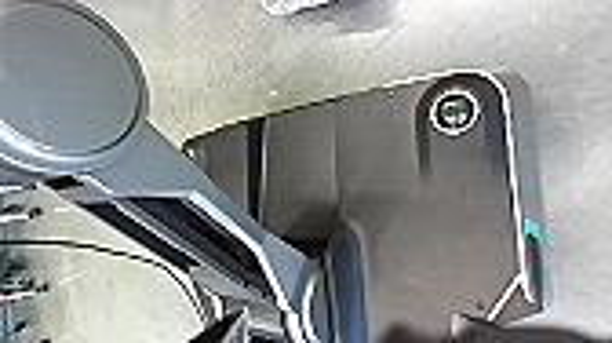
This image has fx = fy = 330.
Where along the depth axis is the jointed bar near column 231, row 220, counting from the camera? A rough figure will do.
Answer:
Approximately 0.32 meters
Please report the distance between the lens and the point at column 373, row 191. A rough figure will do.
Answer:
Approximately 0.45 meters
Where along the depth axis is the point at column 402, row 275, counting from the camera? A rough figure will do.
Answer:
Approximately 0.43 meters
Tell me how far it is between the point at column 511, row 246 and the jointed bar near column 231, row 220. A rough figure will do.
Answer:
Approximately 0.31 meters
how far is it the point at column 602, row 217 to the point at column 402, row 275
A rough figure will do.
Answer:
Approximately 0.38 meters
